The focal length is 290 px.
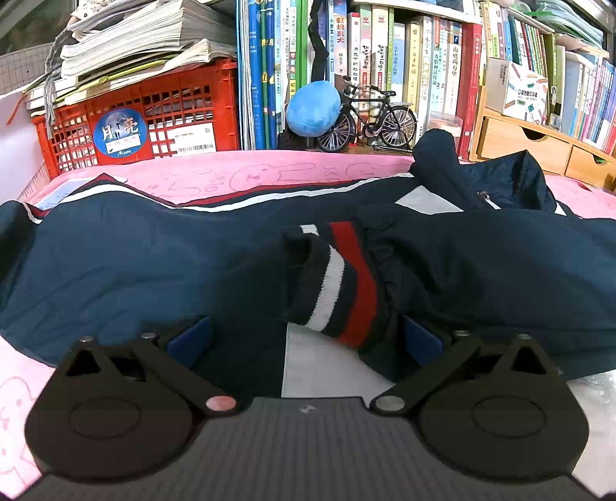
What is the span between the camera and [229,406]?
0.059 m

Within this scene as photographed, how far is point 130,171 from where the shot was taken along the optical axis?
0.329m

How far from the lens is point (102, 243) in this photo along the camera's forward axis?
177 mm

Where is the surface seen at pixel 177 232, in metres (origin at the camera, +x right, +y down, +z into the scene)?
(-0.095, -0.013, 0.195)

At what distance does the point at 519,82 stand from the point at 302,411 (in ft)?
1.681

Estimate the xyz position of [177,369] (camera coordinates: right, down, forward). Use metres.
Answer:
(-0.037, 0.033, 0.071)

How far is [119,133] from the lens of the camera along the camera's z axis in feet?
1.071

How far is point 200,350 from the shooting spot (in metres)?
0.116

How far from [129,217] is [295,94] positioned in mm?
244

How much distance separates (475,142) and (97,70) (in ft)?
1.785

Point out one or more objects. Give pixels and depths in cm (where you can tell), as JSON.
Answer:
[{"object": "pink tabletop", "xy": [239, 174], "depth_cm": 30.8}, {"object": "navy jacket", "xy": [135, 262], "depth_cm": 16.9}, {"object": "collar", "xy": [481, 181]}]

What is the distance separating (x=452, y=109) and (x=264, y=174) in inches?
12.47

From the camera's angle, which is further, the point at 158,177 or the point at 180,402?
the point at 158,177

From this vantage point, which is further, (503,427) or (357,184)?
(357,184)

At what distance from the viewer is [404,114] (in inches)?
15.00

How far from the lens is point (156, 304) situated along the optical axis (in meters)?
0.148

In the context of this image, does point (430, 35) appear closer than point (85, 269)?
No

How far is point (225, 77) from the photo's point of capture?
0.297m
